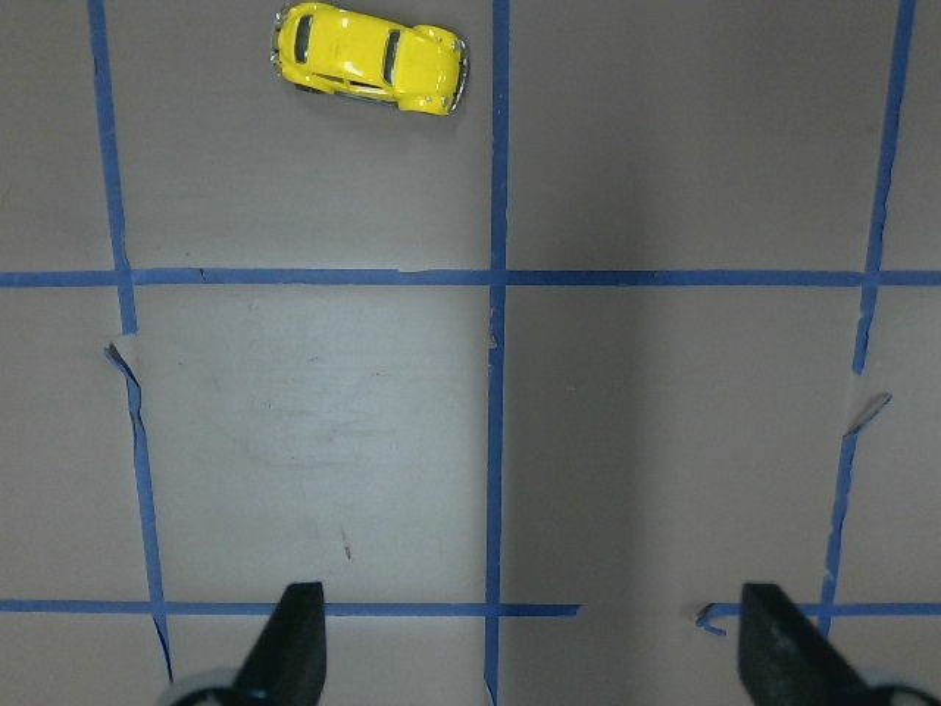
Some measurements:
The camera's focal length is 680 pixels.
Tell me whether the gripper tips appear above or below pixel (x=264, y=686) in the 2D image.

Above.

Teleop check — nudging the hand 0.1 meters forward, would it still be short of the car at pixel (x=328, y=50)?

Yes.

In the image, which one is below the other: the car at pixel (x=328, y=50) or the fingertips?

The fingertips.

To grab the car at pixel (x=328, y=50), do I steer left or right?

Left.

